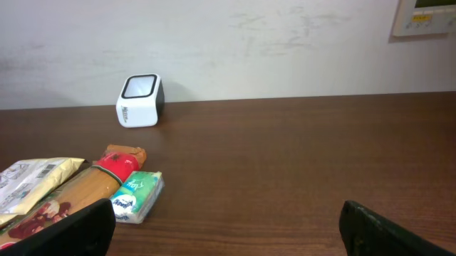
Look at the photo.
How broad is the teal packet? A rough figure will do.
About 74 millimetres

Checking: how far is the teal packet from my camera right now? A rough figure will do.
About 299 millimetres

